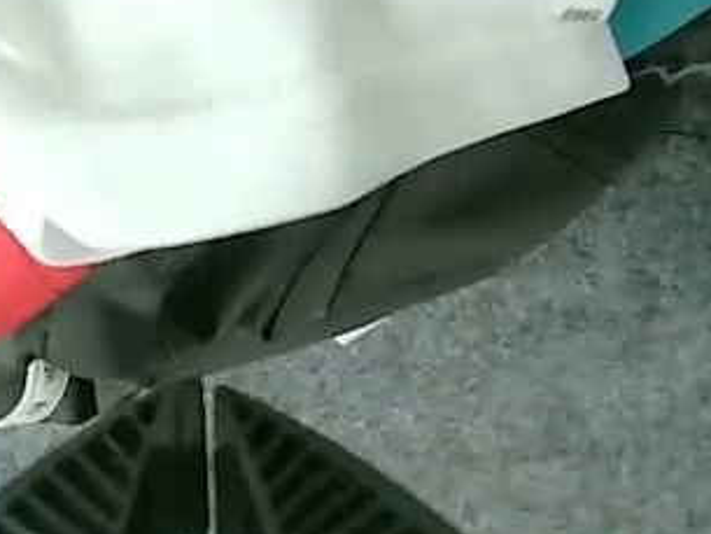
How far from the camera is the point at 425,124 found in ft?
0.476

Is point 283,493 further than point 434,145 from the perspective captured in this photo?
No

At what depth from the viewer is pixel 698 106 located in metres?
0.216

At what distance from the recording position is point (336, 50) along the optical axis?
129 millimetres

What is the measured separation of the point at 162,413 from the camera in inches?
4.77

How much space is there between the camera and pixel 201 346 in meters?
0.221

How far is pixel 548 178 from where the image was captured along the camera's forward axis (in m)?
0.211

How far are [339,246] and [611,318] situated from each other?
59 millimetres

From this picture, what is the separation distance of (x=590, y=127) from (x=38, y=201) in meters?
0.122

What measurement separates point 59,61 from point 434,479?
0.469 feet

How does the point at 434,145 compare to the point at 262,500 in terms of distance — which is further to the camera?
the point at 434,145

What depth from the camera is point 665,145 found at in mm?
218

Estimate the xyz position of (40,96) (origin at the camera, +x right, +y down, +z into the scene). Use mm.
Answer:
(-37, -20, 119)

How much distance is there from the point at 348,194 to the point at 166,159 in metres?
0.023

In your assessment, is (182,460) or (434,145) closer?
(182,460)

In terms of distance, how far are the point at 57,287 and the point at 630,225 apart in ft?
0.420

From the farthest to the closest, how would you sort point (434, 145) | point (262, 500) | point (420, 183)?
point (420, 183)
point (434, 145)
point (262, 500)

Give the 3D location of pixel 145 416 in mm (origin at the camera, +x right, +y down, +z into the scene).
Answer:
(-25, 18, 123)

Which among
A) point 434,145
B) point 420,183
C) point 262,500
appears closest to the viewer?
point 262,500

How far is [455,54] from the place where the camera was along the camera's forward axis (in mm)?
148

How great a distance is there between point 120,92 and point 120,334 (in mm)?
39

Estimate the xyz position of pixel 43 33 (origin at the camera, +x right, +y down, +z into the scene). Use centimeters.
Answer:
(-3.7, -2.8, 12.2)

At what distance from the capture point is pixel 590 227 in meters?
0.223
